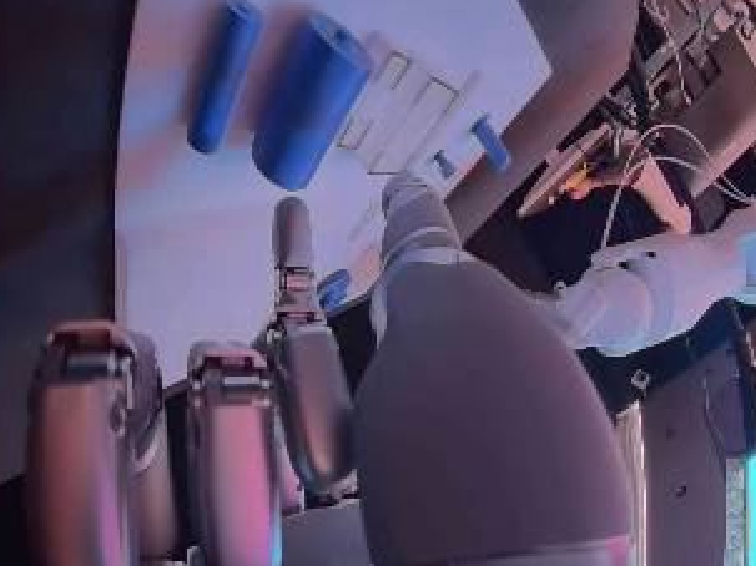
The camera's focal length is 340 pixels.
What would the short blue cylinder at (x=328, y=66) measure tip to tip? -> It's 5.9 centimeters long.
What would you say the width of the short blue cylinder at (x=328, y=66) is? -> Somewhere near 2.9 centimeters.
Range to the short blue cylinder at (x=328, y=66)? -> Depth: 11.1 centimeters.
